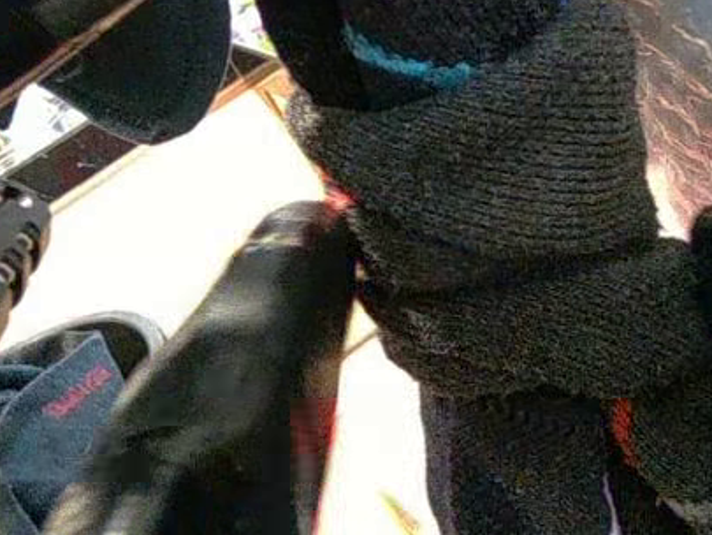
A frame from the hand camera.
**Tell me the distance from the viewpoint to point [510, 87]. [centimeters] Number only.**
7.1

**Report the depth value at point [477, 308]. [centimeters] Number only.**
8.2

**Depth to point [340, 321], please. [centimeters] Number only.**
8.5

**please estimate depth for point [651, 307]
[centimeters] Number only.**
8.1

**Point [181, 335] is how far from the camera in centimeters? Number only.**
7.0

**What depth would a depth sensor at the camera report for point [651, 439] in centimeters? Number only.**
8.6

**What's the camera depth reading for point [628, 90] in centimeters? Number only.**
7.4

